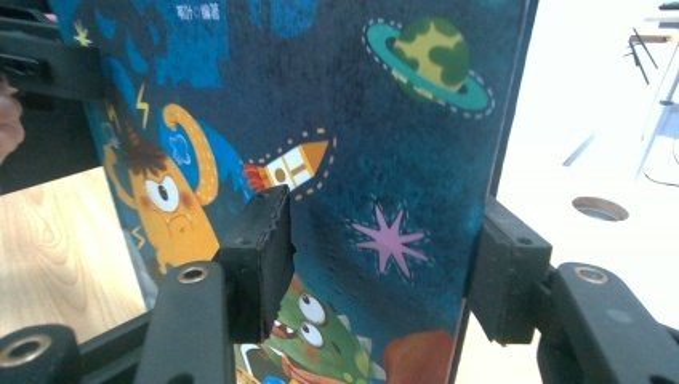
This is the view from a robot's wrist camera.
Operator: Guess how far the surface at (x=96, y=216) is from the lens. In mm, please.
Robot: approx. 389 mm
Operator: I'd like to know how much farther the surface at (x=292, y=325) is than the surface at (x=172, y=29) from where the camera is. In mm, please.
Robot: approx. 31 mm
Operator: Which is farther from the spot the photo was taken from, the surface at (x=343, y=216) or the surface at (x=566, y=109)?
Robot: the surface at (x=566, y=109)
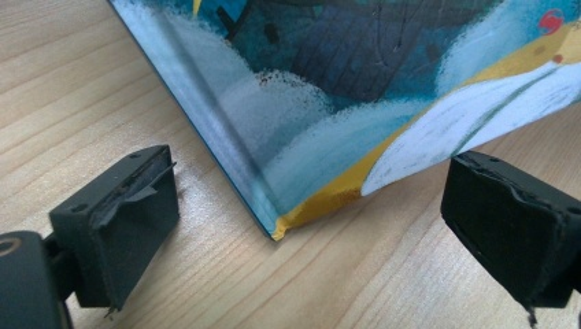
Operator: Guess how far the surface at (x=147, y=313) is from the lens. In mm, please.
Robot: approx. 86 mm
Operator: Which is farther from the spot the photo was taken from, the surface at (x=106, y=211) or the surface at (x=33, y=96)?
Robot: the surface at (x=33, y=96)
